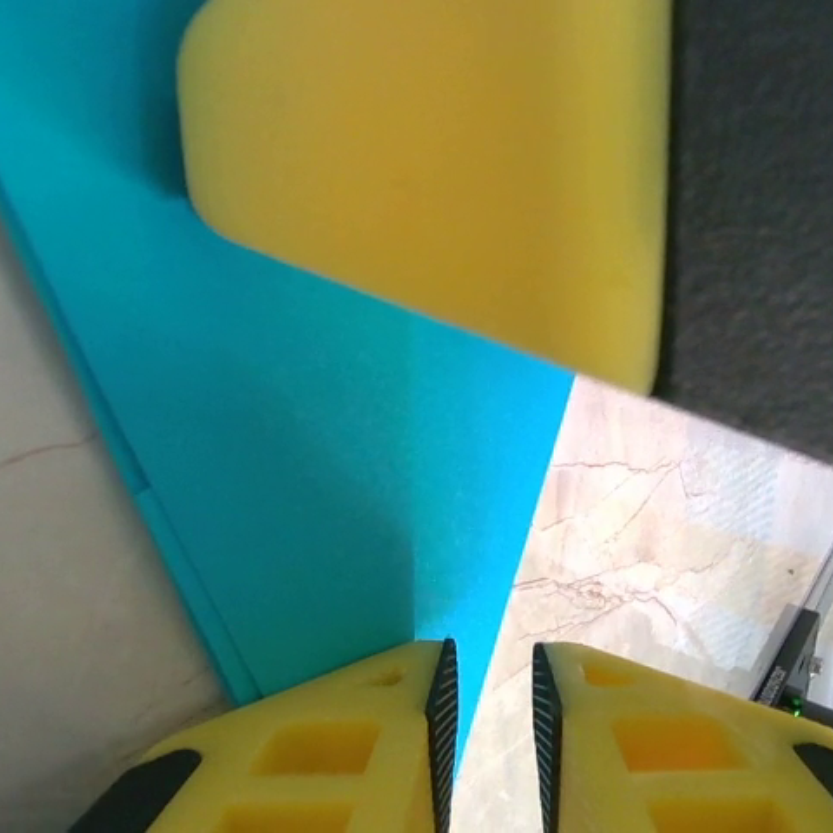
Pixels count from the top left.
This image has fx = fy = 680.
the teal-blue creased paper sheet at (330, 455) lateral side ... left
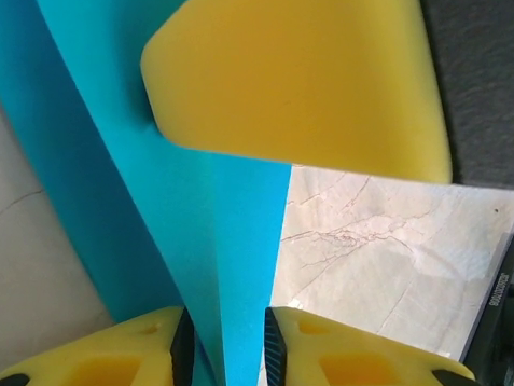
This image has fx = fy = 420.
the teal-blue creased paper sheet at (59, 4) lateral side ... left
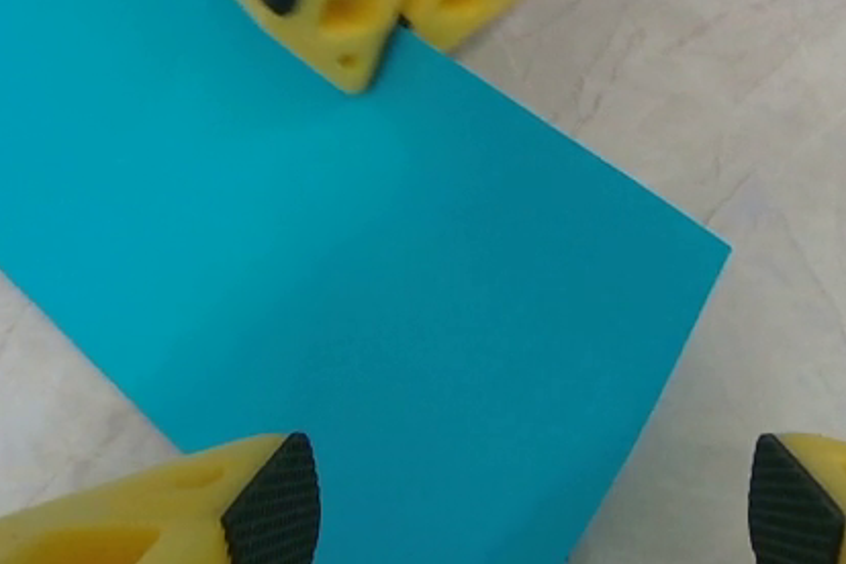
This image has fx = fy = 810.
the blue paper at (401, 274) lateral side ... left
